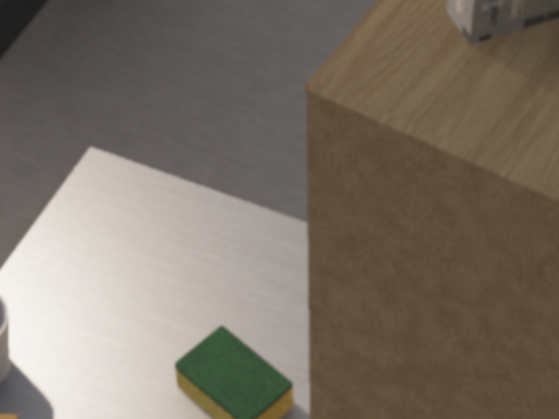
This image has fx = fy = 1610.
Operator: Is it the case that the point at (53, 164) is closer to the camera than the point at (494, 164)? (Y/N)
Robot: N.
Operator: The point at (292, 142) from the point at (359, 5), distance?
Robot: 0.35 m.
Operator: What's the camera depth reading for the point at (348, 181)?
Robot: 1.09 m.
Operator: The point at (143, 107) is how far from the camera?
Robot: 2.78 m.
Operator: How far off is the point at (292, 142) from whoever took this picture?
Robot: 2.72 m.
